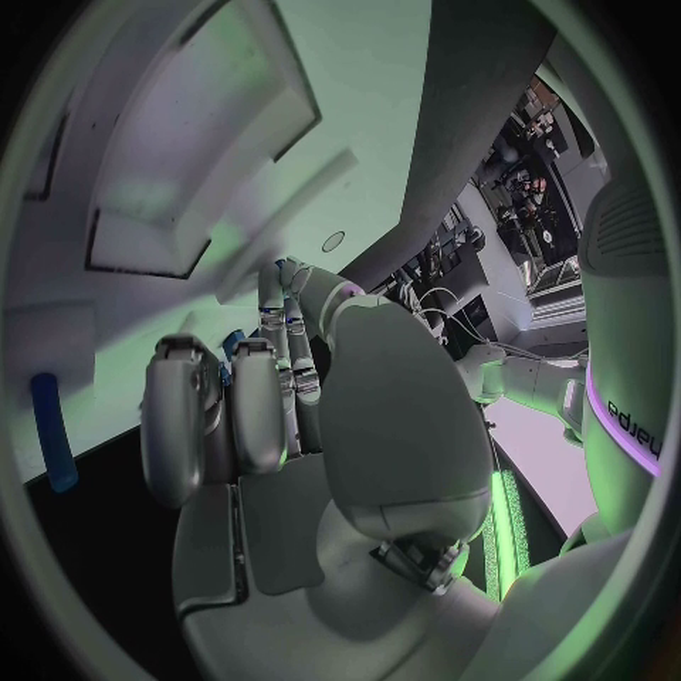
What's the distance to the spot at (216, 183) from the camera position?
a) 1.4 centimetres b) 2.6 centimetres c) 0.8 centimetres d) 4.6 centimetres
d
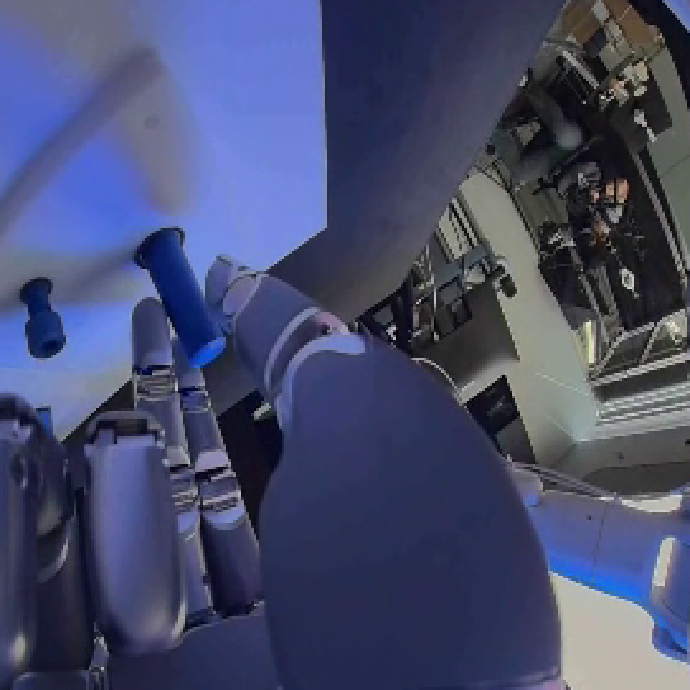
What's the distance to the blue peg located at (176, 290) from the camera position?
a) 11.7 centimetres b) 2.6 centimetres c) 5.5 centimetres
a
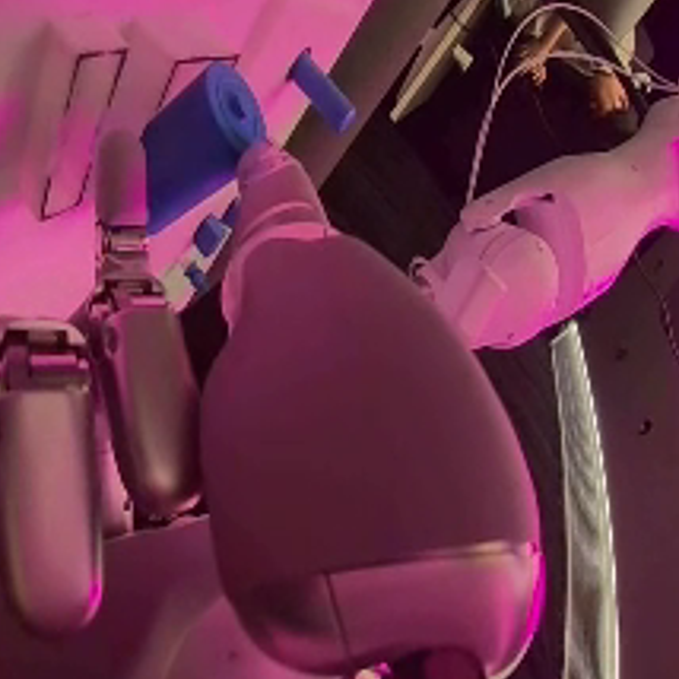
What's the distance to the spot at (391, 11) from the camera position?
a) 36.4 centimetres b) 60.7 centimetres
a
